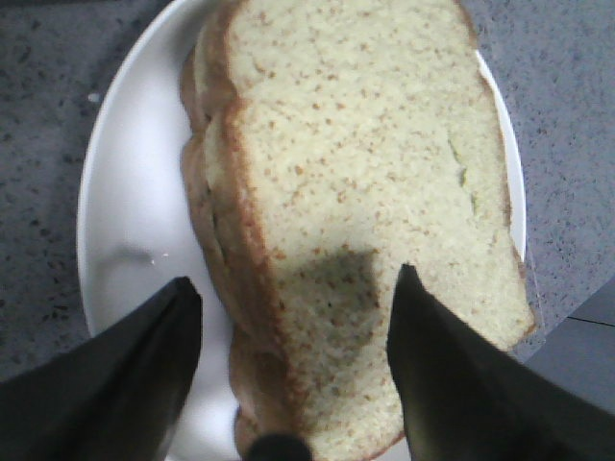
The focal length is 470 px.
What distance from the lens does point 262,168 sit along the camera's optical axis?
11.6 cm

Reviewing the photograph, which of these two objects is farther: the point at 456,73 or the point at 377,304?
the point at 456,73

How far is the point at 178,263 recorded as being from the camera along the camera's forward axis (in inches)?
5.55

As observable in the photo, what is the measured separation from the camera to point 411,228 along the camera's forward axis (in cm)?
14.6

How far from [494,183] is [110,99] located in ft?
0.421

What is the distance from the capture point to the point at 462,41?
0.522ft

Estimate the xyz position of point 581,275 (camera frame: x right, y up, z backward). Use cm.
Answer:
(16.4, -4.0, -28.6)

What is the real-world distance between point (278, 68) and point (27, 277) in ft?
0.274

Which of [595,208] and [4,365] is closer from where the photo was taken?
[4,365]

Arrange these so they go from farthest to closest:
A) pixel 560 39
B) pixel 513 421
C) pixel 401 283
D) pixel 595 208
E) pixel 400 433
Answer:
pixel 595 208 > pixel 560 39 > pixel 400 433 > pixel 401 283 > pixel 513 421

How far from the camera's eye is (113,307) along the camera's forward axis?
0.121 metres

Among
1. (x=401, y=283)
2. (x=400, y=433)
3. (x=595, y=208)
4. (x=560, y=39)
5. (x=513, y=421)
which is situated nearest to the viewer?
(x=513, y=421)

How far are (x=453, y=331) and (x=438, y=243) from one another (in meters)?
0.066

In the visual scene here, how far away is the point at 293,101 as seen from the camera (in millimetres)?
121

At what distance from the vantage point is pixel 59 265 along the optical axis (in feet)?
0.414

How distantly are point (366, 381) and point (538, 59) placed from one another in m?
0.210

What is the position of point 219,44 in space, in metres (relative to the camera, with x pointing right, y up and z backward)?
(-0.021, 0.039, -0.113)

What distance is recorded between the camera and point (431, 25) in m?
0.150

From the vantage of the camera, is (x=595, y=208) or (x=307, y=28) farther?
(x=595, y=208)

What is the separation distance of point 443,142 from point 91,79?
0.107 m

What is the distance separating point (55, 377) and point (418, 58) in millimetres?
127

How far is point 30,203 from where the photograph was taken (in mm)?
122

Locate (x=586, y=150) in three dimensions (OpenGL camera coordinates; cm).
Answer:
(16.9, 3.6, -28.9)
